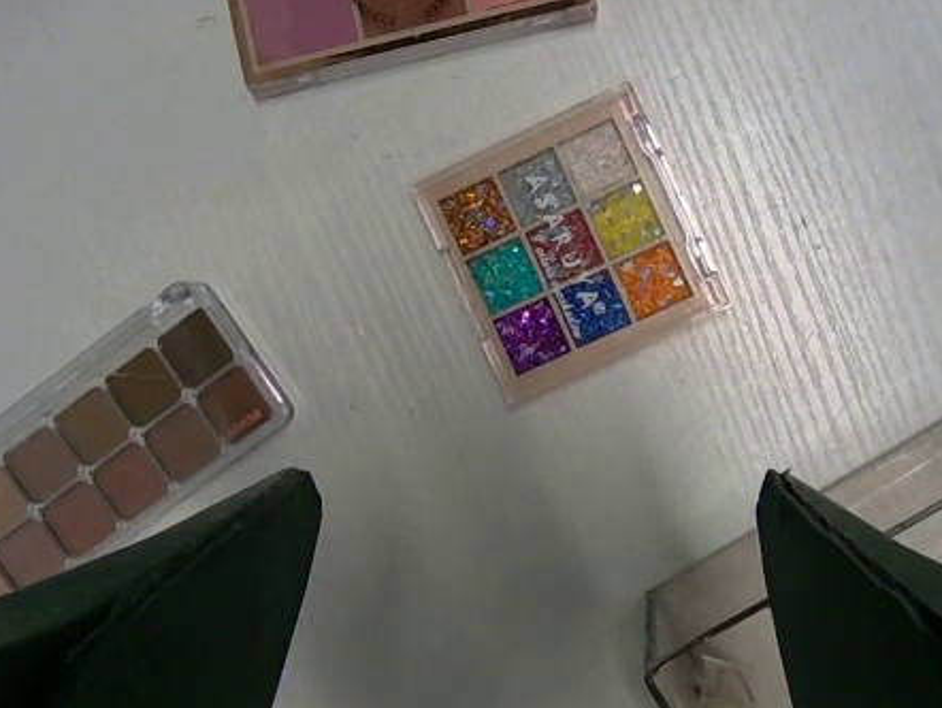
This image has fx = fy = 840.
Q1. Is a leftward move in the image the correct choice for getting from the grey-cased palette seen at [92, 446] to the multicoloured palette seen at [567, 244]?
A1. no

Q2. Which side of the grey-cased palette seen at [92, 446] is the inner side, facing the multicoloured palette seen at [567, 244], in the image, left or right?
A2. right

